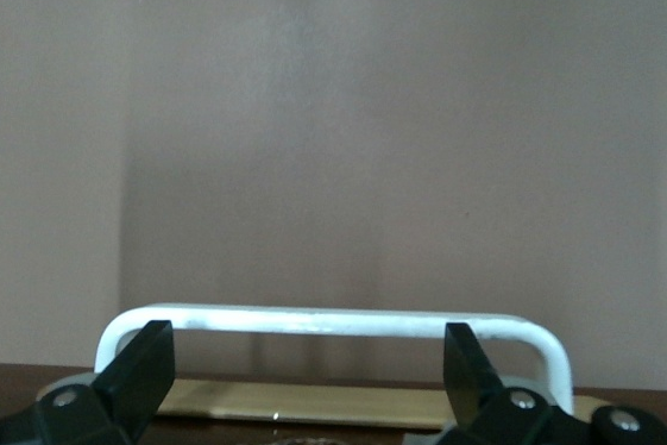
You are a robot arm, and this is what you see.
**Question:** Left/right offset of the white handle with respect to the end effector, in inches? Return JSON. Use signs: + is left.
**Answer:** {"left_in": 1.9}

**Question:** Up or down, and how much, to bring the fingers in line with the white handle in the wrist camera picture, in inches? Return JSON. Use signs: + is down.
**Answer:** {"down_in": -0.2}

